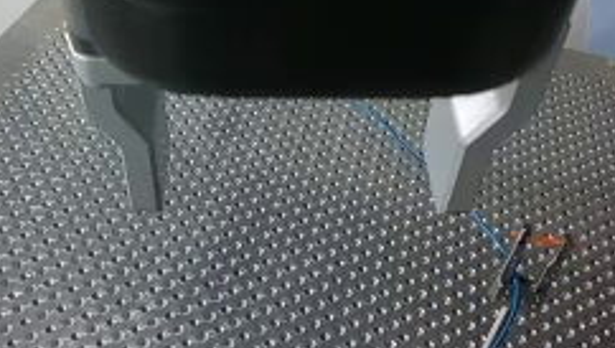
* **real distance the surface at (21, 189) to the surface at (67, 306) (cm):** 14.0
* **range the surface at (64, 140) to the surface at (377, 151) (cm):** 31.2
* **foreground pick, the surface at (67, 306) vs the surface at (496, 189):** surface at (67, 306)
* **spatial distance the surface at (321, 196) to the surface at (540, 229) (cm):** 20.5
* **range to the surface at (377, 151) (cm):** 79.4
